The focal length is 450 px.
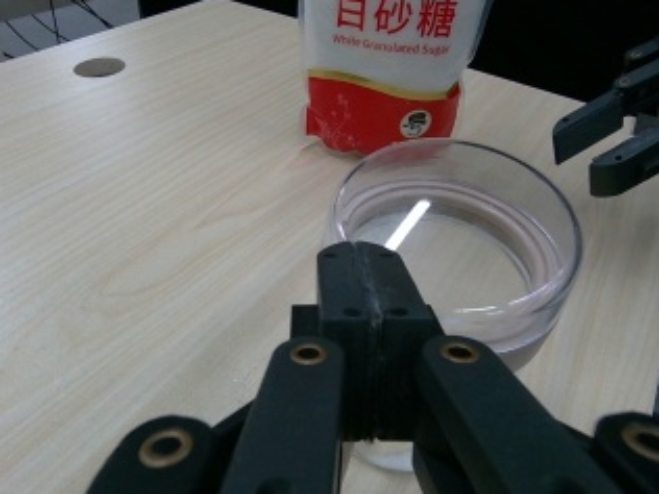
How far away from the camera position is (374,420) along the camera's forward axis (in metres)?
0.084

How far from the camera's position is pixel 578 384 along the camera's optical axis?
8.80 inches

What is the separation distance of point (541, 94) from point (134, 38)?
0.444m

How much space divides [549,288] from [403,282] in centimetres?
5.0

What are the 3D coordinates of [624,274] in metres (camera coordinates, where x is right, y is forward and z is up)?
(0.181, 0.281, -0.017)

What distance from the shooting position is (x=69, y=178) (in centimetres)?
31.3

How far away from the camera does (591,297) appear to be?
267mm

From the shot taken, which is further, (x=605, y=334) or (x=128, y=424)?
(x=605, y=334)

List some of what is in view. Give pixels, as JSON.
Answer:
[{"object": "round transparent wall", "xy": [459, 238]}]

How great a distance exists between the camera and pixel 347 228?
0.160 meters

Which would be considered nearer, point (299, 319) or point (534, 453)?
point (534, 453)

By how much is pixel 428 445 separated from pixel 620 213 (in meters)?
0.319

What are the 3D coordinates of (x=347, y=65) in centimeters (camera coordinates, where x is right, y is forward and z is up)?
(1.1, 29.9, 12.0)

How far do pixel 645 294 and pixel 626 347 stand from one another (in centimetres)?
4.7

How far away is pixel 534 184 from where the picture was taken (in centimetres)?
16.4

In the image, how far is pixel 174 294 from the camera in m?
0.246

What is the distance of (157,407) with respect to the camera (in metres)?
0.201

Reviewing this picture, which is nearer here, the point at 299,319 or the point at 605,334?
the point at 299,319
